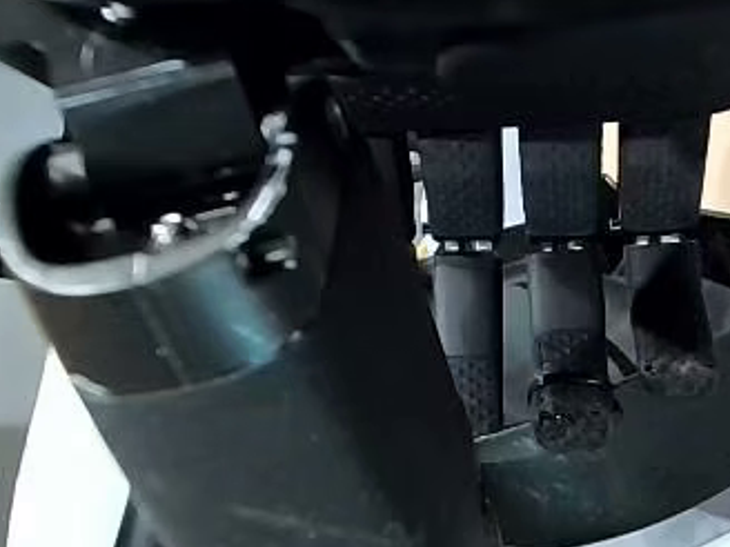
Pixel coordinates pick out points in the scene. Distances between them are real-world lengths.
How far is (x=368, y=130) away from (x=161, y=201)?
23 mm

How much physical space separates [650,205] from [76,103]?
100 mm

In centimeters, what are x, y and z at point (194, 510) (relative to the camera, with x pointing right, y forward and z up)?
(-1.6, 7.0, -2.3)

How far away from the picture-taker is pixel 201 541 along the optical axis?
7.2cm

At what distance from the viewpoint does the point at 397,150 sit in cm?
10.9

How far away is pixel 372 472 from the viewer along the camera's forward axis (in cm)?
6.7

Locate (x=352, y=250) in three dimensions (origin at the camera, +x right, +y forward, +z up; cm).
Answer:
(-0.1, 6.5, 0.2)

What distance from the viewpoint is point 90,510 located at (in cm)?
16.7

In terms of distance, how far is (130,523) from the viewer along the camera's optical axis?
0.526 feet

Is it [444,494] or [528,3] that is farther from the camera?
[444,494]

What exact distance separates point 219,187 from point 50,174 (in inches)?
0.57

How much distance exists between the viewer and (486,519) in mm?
87

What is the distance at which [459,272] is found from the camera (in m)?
0.14

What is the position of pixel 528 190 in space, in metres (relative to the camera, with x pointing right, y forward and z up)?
(0.031, 0.128, 0.017)

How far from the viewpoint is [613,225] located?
0.13 meters

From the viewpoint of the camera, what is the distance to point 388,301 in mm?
69

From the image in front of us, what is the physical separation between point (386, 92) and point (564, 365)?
0.08 metres
